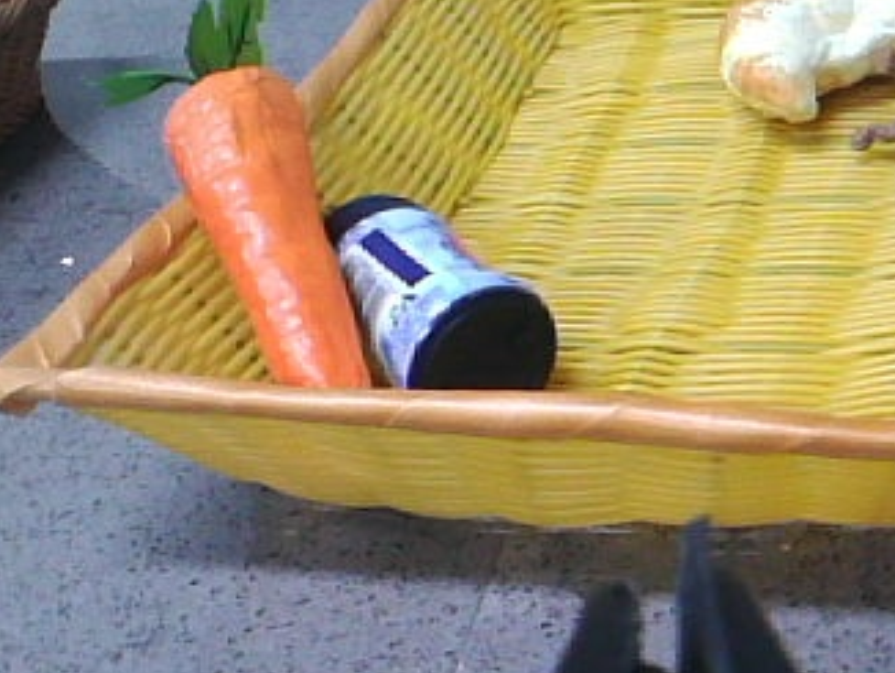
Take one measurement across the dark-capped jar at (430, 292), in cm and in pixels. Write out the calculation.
True size ≈ 5.5 cm
Endpoints: (350, 292), (539, 292)
Size in the image = 539 − 350 = 189 px
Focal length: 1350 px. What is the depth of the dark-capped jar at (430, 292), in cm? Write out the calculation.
Depth = focal length × true size ÷ size in the image = 1350 × 5.5 ÷ 189 = 39.3 cm
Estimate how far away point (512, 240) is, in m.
0.482
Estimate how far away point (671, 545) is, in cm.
35.1
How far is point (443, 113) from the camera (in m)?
0.525
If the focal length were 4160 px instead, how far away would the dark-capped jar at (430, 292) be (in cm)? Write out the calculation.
Depth = focal length × true size ÷ size in the image = 4160 × 5.5 ÷ 189 = 121.1 cm
